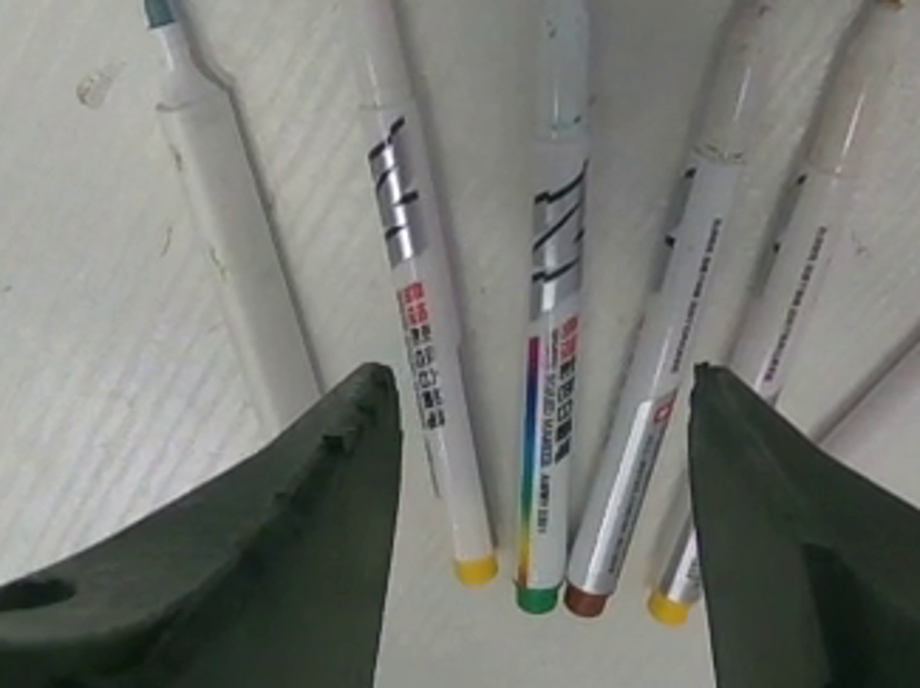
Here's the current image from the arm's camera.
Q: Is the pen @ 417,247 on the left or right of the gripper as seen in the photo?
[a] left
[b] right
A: a
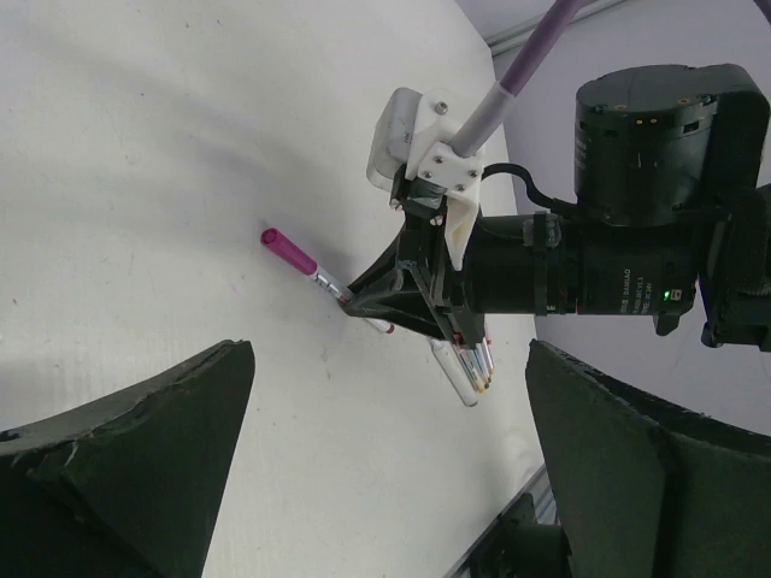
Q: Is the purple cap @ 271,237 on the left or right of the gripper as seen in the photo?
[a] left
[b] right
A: a
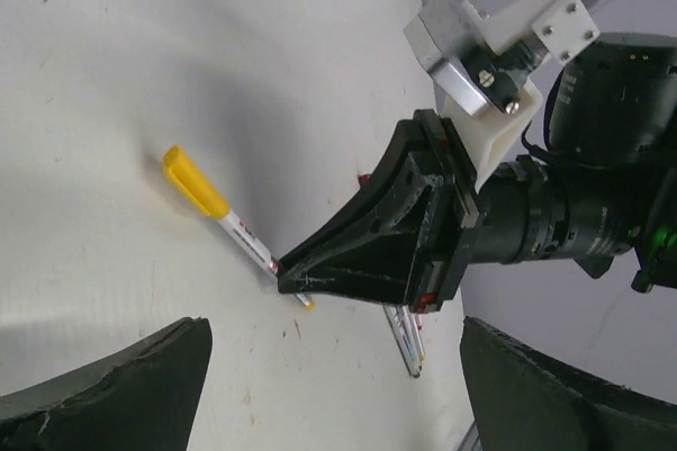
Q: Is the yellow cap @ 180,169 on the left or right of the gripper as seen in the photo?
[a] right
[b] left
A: b
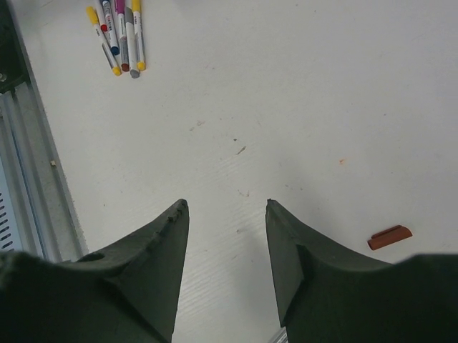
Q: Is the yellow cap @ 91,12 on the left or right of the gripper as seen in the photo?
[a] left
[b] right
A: a
